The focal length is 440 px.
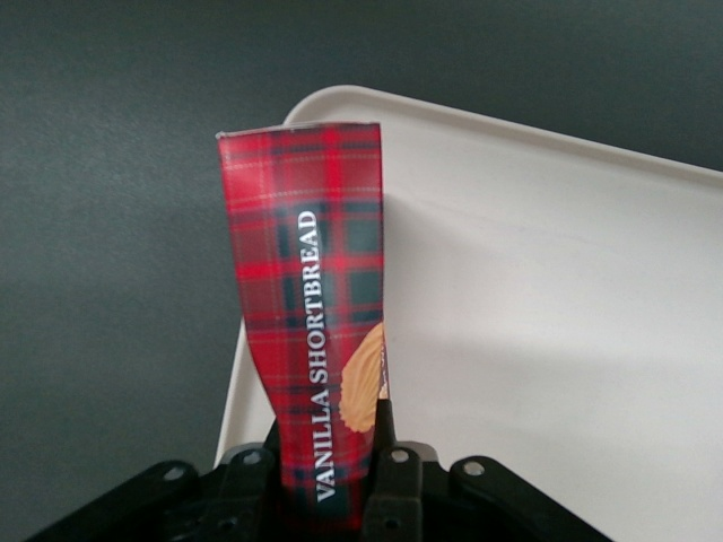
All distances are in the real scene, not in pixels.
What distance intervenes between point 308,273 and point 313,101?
0.145m

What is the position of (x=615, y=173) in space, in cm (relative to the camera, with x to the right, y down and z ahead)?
(13.6, -5.6, 23.7)

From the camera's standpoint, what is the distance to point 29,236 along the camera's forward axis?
0.210 meters

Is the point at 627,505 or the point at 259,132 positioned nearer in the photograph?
the point at 259,132

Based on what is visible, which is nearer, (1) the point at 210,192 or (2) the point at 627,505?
(1) the point at 210,192

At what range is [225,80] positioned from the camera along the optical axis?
218mm

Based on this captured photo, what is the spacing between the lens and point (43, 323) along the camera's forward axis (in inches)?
8.29

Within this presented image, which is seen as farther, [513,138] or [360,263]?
[513,138]

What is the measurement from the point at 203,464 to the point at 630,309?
24.0 cm

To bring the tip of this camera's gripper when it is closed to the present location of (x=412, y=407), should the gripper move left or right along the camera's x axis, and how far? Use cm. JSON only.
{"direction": "right", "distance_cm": 3.7}

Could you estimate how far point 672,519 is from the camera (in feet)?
0.796

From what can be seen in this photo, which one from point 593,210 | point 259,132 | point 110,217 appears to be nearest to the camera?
point 259,132

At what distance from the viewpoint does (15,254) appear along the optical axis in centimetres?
20.9

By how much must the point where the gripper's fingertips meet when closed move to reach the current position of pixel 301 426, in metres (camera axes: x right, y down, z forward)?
(-0.003, -0.016, -0.058)

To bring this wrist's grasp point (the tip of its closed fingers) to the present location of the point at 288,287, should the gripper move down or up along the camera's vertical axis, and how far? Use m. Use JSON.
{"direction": "up", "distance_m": 0.050}

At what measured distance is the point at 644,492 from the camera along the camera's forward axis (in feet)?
0.790

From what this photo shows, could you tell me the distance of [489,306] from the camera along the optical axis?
0.231 m

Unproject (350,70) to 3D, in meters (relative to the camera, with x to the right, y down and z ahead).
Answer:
(-0.007, -0.106, 0.224)

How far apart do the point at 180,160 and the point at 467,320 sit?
166mm

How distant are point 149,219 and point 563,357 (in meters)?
0.226

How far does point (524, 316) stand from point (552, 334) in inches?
0.74

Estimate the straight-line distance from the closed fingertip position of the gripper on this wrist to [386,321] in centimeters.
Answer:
7.1

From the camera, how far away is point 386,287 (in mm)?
224

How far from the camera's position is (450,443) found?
228mm

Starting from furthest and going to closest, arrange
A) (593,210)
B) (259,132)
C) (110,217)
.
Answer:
(593,210), (110,217), (259,132)

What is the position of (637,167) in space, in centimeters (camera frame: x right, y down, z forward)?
(14.9, -6.0, 23.7)

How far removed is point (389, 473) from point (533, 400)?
154 millimetres
